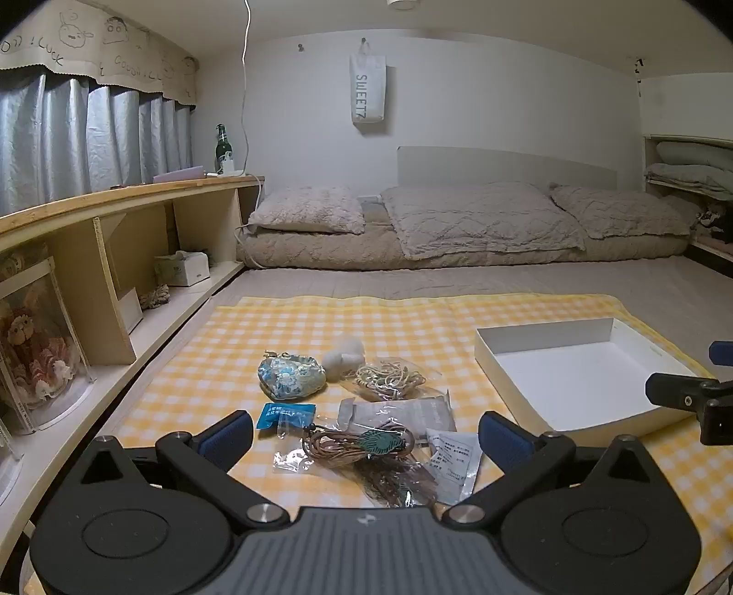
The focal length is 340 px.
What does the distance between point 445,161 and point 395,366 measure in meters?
1.16

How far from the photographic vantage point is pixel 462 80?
1126 millimetres

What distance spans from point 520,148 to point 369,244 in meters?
0.90

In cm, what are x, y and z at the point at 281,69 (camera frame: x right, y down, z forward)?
(-35.6, -111.3, 108.0)

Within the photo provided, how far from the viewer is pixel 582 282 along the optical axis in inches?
34.79

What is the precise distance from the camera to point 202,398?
43.7cm

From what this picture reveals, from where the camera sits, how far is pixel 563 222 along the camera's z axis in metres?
1.08

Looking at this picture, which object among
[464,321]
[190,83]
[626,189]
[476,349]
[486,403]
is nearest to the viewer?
[486,403]

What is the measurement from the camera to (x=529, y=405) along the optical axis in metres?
0.36

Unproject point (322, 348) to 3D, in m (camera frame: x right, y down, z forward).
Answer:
(-0.079, 0.025, 0.600)

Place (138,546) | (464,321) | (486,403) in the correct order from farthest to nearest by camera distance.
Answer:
(464,321) → (486,403) → (138,546)

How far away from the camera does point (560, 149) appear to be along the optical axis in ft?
4.11

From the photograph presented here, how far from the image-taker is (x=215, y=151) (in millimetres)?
1219

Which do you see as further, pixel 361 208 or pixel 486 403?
pixel 361 208

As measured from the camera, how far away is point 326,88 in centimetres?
113.7

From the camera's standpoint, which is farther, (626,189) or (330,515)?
(626,189)

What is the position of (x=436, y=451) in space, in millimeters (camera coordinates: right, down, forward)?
(72, 120, 334)

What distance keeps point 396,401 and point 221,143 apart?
51.21 inches

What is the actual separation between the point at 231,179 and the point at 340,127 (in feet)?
1.84

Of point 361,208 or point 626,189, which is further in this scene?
point 626,189

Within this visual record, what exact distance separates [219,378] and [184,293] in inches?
17.02

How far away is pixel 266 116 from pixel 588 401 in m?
1.47

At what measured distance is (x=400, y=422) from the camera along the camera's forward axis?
1.268 ft
